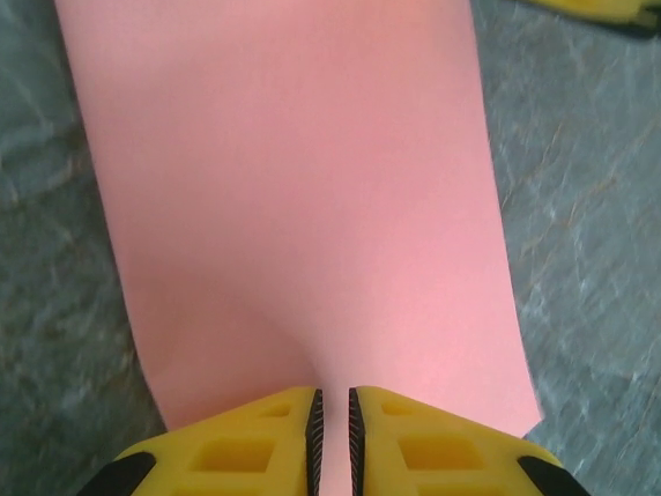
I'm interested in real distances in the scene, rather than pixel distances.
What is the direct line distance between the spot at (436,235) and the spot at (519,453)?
57 millimetres
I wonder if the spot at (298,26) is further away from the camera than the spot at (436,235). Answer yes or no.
No
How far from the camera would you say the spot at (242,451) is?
72 millimetres
